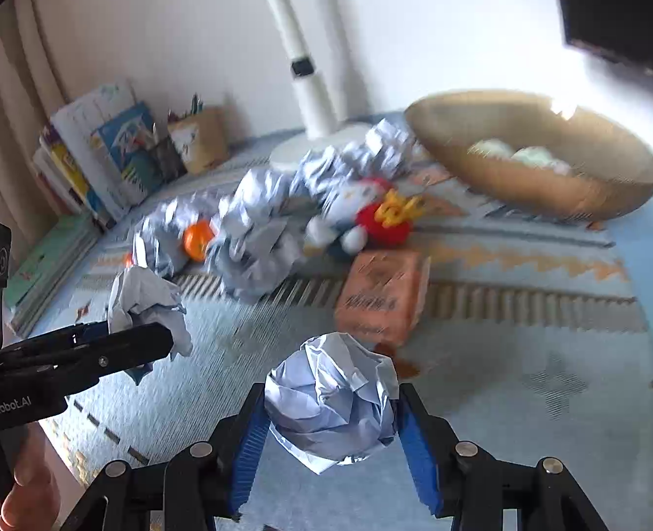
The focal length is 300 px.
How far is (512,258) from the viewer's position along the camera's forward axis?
19.0 centimetres

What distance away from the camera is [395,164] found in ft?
0.962

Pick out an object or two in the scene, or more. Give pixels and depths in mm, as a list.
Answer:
- plush toy [365, 211]: 212 mm
- gold bowl [497, 180]: 177 mm
- smaller crumpled paper ball [331, 401]: 85 mm
- orange packet [382, 295]: 169 mm

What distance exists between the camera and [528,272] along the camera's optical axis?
17.6 cm

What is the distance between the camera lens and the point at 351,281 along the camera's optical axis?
18.5cm

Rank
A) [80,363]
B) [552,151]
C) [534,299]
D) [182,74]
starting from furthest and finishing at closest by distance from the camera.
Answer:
[182,74] > [552,151] > [534,299] > [80,363]

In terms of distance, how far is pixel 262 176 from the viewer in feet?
0.972

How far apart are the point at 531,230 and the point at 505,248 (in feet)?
0.124

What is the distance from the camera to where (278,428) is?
8.9cm

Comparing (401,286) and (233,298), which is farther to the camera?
(233,298)

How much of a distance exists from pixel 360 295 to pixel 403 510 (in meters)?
0.118

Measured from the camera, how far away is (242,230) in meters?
0.200

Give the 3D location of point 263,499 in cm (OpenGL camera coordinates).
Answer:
(-3.3, -11.5, -11.6)

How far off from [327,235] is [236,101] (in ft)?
1.522

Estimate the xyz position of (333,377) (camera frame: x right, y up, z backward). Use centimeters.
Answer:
(0.2, -3.4, -8.9)

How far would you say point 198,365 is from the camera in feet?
0.633

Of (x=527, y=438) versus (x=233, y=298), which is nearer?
(x=527, y=438)

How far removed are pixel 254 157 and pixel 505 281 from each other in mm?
453
